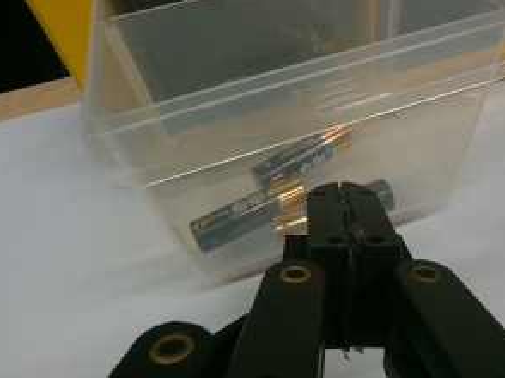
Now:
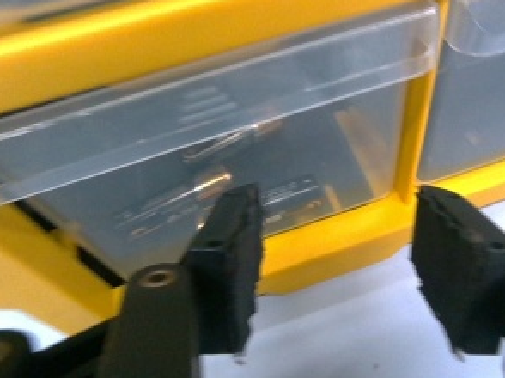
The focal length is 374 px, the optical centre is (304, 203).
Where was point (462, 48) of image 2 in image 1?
out of view
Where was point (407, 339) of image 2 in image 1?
hidden
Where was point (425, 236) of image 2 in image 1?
on the gripper
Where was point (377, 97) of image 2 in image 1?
out of view
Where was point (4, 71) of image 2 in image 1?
out of view
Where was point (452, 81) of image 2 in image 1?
out of view
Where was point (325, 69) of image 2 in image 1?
out of view
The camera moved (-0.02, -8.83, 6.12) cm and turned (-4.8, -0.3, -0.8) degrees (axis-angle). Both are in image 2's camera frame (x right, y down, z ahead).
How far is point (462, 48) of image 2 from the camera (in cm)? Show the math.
Same point in image 1: out of view, so can't triangulate
Depth by eye ≈ 9.4 cm
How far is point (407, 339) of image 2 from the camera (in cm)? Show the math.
Same point in image 1: hidden, so can't triangulate
Depth by eye ≈ 14.2 cm
